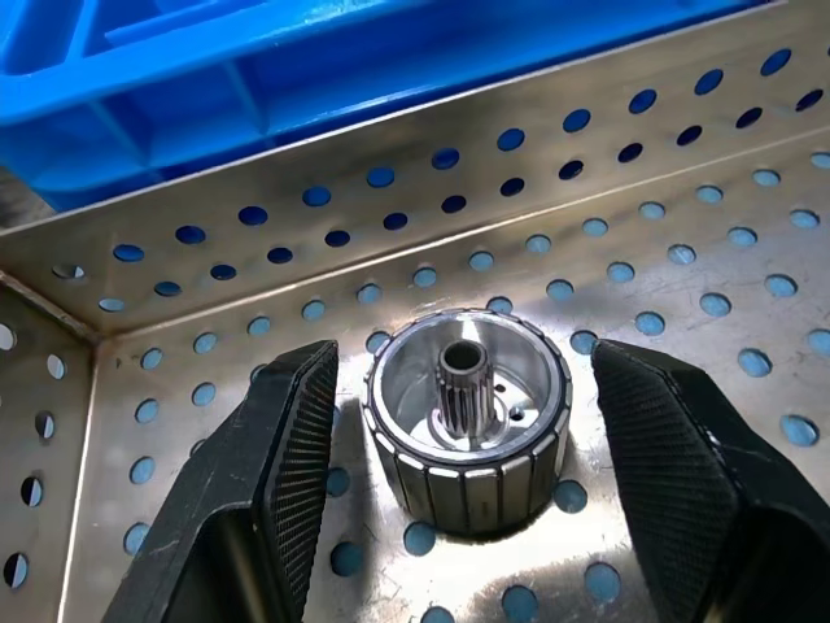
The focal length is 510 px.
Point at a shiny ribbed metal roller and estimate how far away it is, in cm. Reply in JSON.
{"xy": [468, 396], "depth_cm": 8.5}
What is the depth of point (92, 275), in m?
0.118
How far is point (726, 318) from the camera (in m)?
0.112
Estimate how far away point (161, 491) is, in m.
0.110
